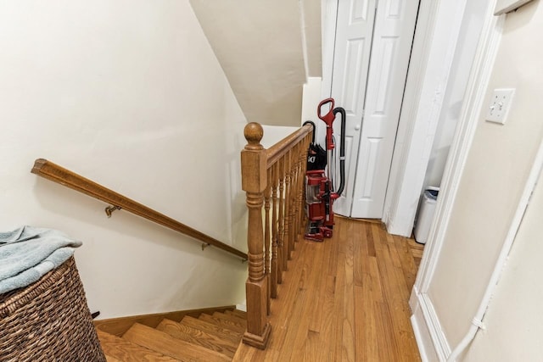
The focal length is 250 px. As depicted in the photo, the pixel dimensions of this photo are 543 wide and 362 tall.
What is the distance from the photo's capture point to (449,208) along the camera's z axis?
1.17m

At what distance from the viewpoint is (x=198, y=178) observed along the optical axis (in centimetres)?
216

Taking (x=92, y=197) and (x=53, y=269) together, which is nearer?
(x=53, y=269)

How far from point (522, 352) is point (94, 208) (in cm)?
167

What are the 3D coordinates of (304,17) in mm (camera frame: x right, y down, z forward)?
(242, -1211, 1873)

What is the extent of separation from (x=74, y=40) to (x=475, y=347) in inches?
77.0

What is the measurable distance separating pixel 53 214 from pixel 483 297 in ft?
5.46

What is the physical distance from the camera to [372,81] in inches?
84.0

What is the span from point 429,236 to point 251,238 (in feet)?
3.09

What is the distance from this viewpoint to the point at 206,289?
2473 mm

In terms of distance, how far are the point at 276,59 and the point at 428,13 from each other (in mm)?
1165

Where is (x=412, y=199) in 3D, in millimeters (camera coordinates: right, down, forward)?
(1189, 157, 2131)

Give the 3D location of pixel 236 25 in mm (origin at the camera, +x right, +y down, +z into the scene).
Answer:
(-273, -1204, 1963)

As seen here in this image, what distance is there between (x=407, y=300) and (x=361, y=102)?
1.58 metres

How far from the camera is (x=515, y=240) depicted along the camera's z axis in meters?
0.75

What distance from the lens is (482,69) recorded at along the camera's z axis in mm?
1005

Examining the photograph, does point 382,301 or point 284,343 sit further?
point 382,301

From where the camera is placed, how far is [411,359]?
47.7 inches

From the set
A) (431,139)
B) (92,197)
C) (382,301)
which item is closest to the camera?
(92,197)

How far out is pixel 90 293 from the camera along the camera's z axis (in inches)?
50.1

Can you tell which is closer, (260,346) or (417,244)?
(260,346)

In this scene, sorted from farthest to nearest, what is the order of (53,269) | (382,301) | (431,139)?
1. (431,139)
2. (382,301)
3. (53,269)

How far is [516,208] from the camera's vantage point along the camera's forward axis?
2.47 ft
